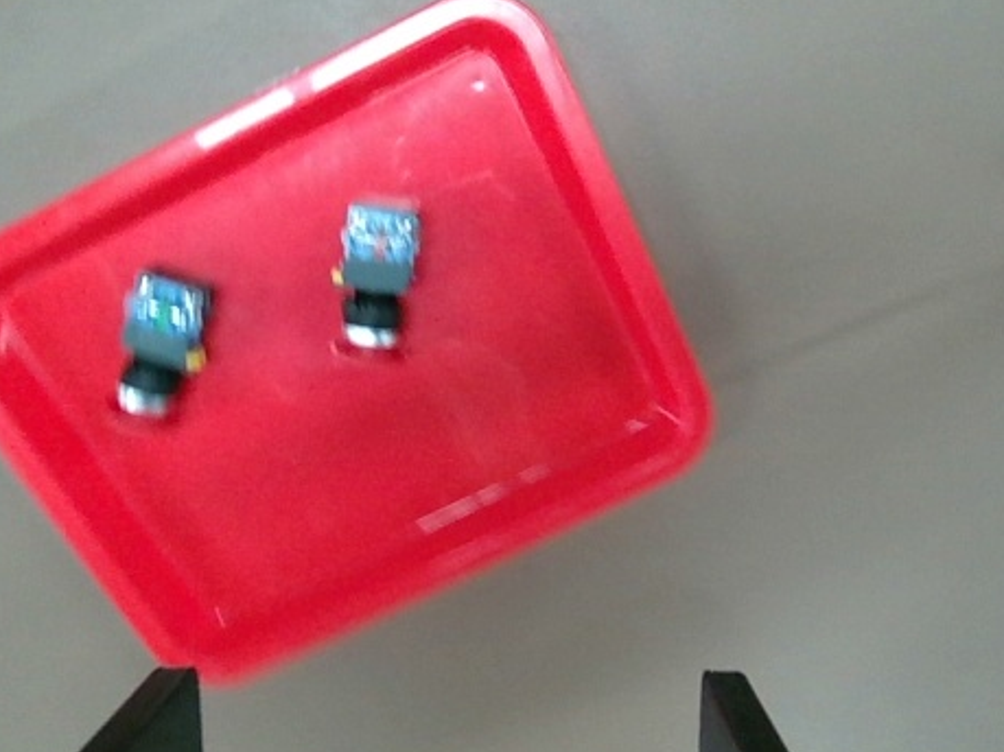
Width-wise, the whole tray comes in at 13 in.
